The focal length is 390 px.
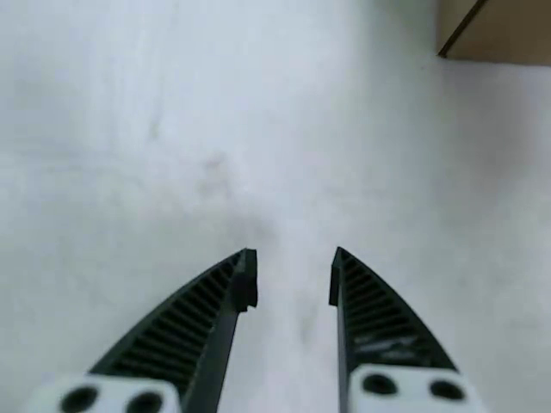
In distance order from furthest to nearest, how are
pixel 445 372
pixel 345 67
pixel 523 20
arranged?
pixel 345 67 > pixel 523 20 > pixel 445 372

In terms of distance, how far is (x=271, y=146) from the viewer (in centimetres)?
16.6

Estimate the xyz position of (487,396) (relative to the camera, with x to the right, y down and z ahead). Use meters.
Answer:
(0.081, 0.073, 0.149)

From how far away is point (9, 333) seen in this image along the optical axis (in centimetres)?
15.3

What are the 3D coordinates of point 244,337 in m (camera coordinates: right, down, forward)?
(-0.012, 0.052, 0.152)

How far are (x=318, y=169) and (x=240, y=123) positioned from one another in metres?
0.039

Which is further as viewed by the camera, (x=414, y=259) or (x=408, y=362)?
(x=414, y=259)

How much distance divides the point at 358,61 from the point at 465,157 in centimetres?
6.2

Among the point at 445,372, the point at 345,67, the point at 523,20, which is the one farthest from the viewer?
the point at 345,67

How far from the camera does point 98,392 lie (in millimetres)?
72

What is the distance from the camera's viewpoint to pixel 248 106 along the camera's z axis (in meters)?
0.169

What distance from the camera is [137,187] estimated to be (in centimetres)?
16.3

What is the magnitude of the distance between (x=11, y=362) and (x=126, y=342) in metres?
0.097

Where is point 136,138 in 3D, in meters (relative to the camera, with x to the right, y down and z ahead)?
(-0.059, -0.029, 0.166)

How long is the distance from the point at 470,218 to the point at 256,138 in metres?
0.095

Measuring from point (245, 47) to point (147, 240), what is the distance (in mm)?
94

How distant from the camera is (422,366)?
8.0 cm

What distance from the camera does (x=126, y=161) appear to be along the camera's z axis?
165 millimetres

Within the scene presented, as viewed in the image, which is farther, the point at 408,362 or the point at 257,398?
the point at 257,398

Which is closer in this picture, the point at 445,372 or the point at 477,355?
the point at 445,372

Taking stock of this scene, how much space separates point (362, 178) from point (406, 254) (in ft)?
0.117

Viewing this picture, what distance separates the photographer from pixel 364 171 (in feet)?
0.537

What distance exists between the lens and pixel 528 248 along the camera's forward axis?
158 mm
